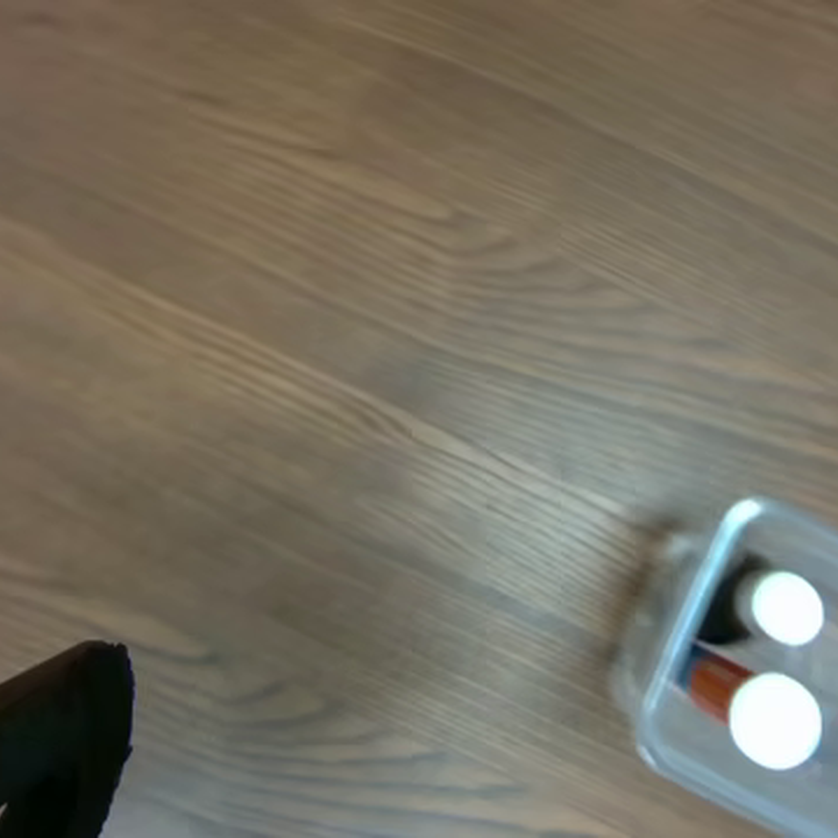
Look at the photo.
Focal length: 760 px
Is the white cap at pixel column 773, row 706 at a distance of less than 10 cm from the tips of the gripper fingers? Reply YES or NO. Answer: NO
